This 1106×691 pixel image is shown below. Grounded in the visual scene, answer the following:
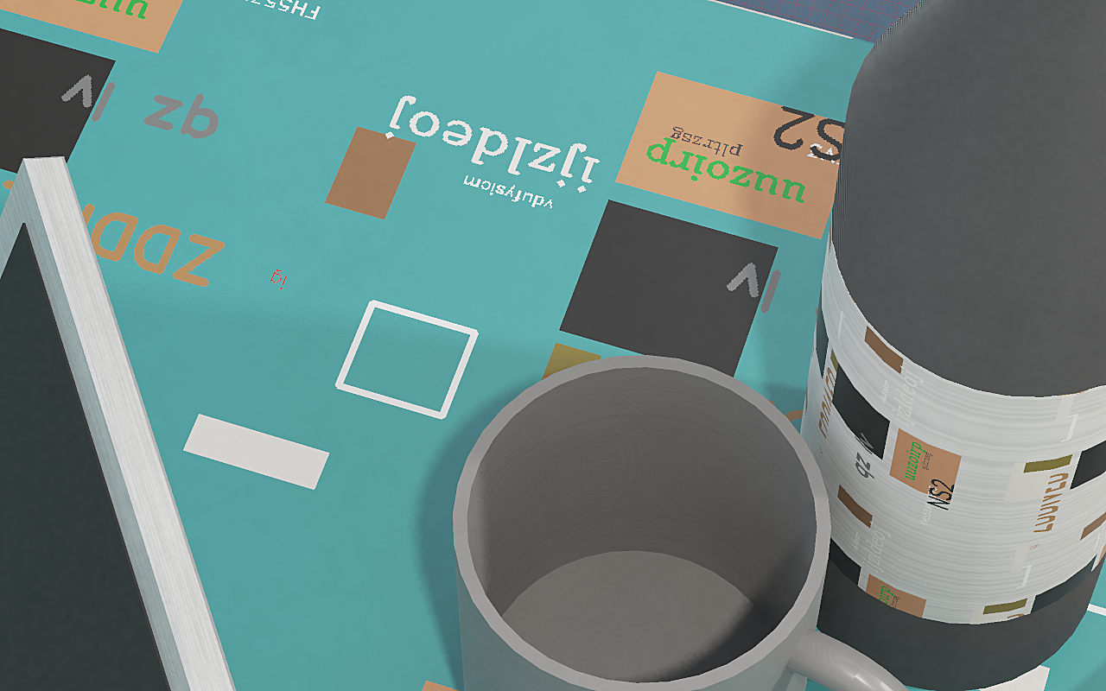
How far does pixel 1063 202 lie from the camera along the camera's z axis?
1.881 feet

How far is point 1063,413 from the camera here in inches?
24.68

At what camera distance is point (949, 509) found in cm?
66.7

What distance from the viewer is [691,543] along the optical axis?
0.755m

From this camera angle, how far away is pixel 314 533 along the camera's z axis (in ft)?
2.532

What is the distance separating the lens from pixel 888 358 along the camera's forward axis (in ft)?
2.066

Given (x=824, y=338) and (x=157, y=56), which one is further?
(x=157, y=56)

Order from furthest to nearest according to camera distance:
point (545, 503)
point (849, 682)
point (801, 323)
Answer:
point (801, 323)
point (545, 503)
point (849, 682)

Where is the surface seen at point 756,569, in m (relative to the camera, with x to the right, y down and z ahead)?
(0.048, 0.053, 0.741)

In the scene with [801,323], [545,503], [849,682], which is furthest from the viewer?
[801,323]

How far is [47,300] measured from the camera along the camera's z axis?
0.580 meters

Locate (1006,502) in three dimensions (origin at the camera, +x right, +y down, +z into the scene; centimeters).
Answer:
(9.5, 3.3, 66.1)

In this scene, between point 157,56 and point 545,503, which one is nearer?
point 545,503

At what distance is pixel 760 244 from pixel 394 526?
122mm

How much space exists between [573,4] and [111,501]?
1.056ft

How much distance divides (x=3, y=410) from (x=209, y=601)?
0.543ft

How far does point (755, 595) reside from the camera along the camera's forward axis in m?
0.753

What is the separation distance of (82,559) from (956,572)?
211mm

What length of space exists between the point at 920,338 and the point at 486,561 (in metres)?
0.143

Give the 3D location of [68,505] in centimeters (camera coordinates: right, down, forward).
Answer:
(-8.9, 2.9, 57.9)

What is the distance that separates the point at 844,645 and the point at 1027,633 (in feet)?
0.259

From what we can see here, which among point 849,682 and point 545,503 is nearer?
point 849,682

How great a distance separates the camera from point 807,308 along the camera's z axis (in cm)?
80.2
